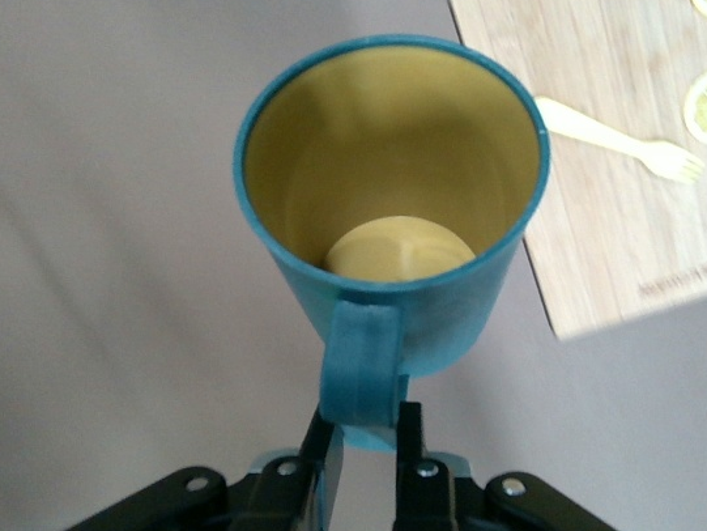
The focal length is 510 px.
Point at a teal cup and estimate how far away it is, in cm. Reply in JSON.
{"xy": [392, 153], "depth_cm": 18.0}
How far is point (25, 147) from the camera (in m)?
0.466
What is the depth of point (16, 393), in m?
0.555
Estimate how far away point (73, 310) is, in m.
0.520
